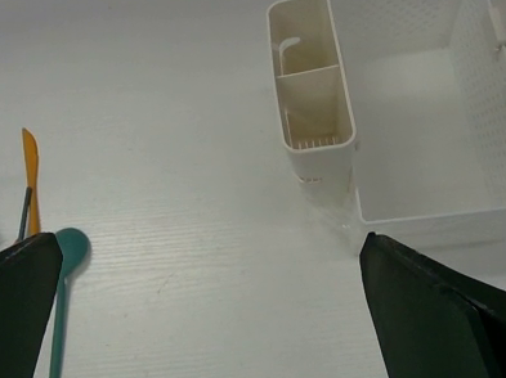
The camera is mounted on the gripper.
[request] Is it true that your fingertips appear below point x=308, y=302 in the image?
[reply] no
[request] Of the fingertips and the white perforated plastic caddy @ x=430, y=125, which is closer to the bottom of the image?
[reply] the fingertips
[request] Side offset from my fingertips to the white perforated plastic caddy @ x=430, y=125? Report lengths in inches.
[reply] right: 7.6 in
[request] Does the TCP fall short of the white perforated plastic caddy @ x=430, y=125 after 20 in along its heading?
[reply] no
